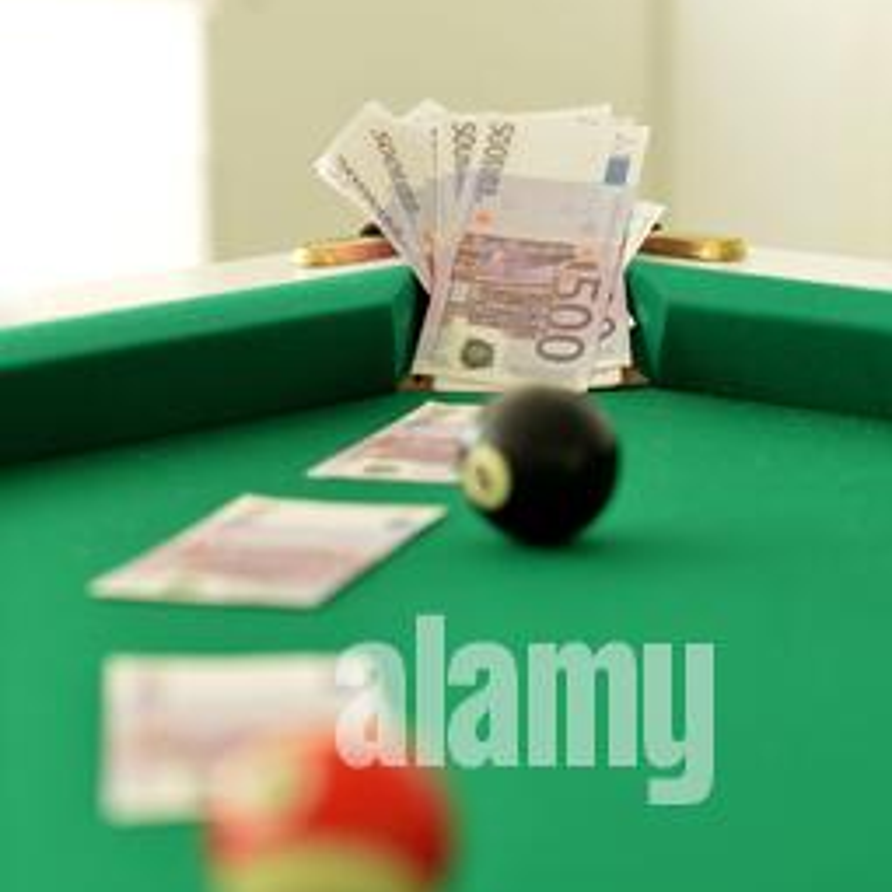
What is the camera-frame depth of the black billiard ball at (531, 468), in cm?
157.9
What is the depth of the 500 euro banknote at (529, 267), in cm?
191.8
